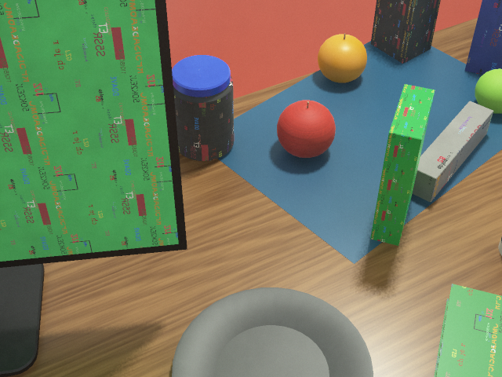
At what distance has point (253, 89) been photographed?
2.71 meters

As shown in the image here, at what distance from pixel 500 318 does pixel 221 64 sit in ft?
1.58

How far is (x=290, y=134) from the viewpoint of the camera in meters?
1.03

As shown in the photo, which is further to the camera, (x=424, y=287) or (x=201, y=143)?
(x=201, y=143)

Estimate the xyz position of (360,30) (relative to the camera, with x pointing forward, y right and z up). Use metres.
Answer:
(2.985, 0.439, 0.634)

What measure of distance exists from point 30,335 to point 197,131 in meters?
0.35

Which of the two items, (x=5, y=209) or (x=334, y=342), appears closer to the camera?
(x=5, y=209)

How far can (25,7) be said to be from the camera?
60.0cm

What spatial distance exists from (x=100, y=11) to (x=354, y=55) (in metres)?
0.61

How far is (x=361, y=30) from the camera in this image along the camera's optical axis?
9.792ft

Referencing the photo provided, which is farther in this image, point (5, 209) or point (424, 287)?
point (424, 287)

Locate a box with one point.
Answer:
(451,149)

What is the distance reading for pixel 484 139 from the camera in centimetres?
110.5

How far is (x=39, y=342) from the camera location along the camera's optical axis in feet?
2.79

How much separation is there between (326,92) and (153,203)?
0.50 m

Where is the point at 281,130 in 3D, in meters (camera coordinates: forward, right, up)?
(1.039, 0.043, 0.080)

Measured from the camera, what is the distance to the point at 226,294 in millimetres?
900

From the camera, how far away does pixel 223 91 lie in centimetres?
99.9
